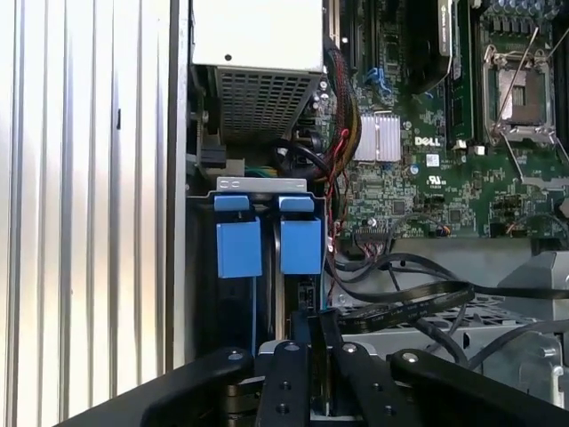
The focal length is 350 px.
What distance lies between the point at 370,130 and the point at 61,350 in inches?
12.87

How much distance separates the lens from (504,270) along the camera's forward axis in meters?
0.355

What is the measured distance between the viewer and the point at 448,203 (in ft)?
1.108

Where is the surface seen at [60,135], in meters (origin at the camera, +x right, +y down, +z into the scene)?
(-0.191, -0.071, 0.299)

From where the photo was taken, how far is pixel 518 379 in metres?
0.216

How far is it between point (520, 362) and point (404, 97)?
23.7cm

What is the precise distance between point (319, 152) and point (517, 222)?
0.723 feet

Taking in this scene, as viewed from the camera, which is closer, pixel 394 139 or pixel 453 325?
pixel 453 325

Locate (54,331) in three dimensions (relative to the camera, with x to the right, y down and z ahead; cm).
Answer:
(-19.1, 9.4, 29.0)

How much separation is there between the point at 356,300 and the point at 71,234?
25.6 cm

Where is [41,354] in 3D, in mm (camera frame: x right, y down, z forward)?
(-200, 112, 287)

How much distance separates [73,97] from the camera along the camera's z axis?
0.302 metres

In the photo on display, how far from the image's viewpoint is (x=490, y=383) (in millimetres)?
90

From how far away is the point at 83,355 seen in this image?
0.293 m

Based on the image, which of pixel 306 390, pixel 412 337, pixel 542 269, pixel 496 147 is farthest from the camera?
pixel 496 147

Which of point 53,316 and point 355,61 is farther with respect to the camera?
point 355,61

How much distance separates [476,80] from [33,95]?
1.328 ft

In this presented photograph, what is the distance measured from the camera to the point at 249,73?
0.169 m

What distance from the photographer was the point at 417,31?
0.303 m

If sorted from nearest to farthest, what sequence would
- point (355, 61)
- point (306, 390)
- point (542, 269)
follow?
point (306, 390) < point (542, 269) < point (355, 61)

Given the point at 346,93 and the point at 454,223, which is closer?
the point at 346,93

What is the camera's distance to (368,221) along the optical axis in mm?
319

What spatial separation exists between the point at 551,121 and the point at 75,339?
0.496 m
